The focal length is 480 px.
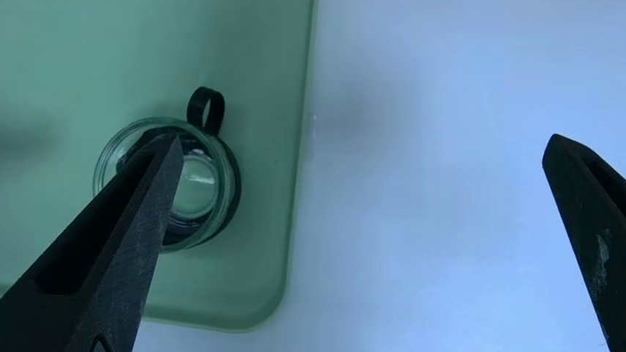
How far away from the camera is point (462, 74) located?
299 mm

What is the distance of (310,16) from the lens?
1.025 feet

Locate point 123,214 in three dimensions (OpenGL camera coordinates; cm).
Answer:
(-3.6, -0.7, -9.0)

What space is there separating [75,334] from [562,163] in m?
0.104

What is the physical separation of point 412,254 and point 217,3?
0.210 m

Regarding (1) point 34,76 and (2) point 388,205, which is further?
(1) point 34,76

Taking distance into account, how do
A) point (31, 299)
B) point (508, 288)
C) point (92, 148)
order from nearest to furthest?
1. point (31, 299)
2. point (508, 288)
3. point (92, 148)

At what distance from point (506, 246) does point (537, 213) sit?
2.8cm

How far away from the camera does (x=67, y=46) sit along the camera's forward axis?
33.2 cm

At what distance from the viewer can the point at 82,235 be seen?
85mm

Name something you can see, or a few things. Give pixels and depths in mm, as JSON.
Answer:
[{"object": "white table", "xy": [470, 161], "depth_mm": 296}, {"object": "dish", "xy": [201, 185], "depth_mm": 315}]

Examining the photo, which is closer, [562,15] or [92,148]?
[562,15]

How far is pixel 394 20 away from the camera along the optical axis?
307 mm

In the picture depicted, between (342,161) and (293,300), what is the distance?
94mm

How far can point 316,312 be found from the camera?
302 millimetres

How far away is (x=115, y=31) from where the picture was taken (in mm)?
329

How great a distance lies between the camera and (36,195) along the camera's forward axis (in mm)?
329

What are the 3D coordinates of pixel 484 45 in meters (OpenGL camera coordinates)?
(0.109, 0.083, -0.299)
